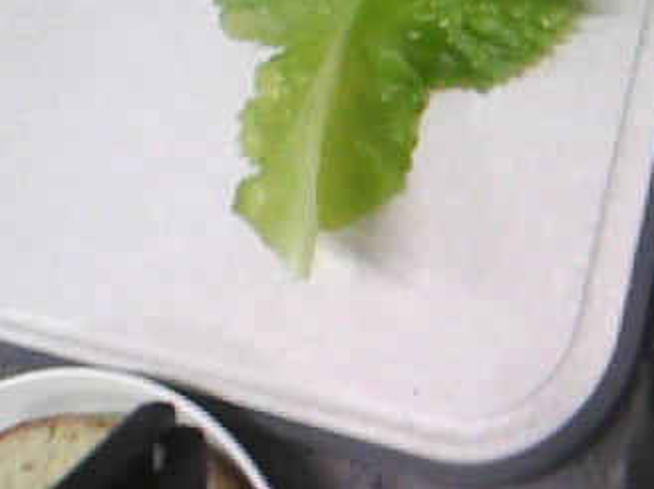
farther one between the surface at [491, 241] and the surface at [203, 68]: the surface at [203, 68]
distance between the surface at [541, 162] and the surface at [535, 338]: 0.047 m
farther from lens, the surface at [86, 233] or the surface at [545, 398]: the surface at [86, 233]
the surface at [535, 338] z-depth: 0.236 m
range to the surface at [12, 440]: 0.267 m
